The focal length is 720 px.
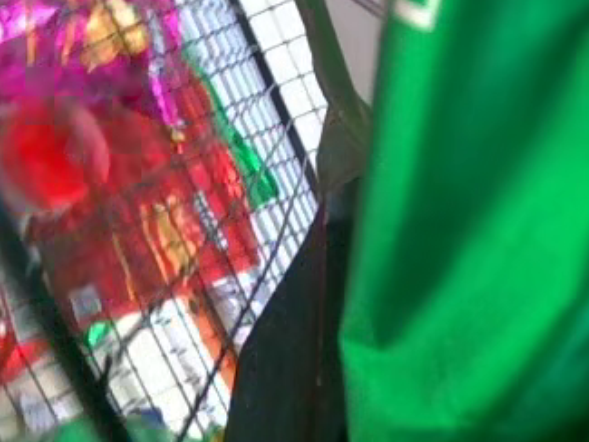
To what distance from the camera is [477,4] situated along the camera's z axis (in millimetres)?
53

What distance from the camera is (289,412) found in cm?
6.7

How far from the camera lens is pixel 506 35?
53 millimetres

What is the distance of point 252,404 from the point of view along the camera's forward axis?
0.069 meters

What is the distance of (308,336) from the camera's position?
72mm

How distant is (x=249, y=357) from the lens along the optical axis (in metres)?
0.073
